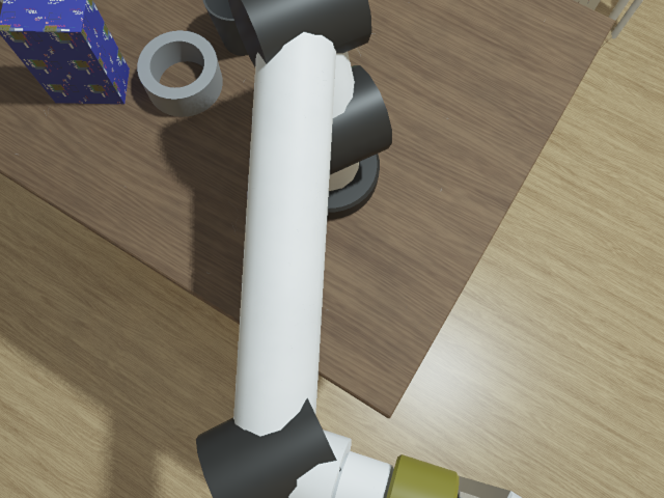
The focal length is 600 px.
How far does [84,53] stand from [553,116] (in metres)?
0.644

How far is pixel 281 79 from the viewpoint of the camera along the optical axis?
22.45 inches

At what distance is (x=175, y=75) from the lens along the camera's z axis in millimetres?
882

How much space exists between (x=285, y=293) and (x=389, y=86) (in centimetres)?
44.2

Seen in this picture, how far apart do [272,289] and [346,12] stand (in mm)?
276

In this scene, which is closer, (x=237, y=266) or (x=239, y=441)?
(x=239, y=441)

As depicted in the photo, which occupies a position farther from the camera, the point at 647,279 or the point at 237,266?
the point at 647,279

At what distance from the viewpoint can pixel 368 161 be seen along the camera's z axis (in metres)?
0.804

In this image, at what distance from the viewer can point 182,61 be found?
0.889 meters

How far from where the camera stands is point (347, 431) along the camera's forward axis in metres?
1.544

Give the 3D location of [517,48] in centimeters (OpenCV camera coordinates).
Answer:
(27.8, -30.1, 90.0)

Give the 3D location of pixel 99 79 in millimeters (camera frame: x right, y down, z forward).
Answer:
(-315, -229, 806)

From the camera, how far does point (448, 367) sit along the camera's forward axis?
1.595m

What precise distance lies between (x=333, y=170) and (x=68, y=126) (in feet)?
1.377

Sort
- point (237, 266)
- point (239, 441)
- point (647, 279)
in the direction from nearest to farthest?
point (239, 441) < point (237, 266) < point (647, 279)

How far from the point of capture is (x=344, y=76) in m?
0.639

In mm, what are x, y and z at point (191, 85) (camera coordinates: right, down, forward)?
(-194, -225, 822)

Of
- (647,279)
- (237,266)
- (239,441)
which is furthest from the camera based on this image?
(647,279)

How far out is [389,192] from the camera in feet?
2.717

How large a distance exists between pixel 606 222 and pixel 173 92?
135.8 centimetres

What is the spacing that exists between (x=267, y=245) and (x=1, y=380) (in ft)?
4.405

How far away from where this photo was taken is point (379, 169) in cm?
80.4
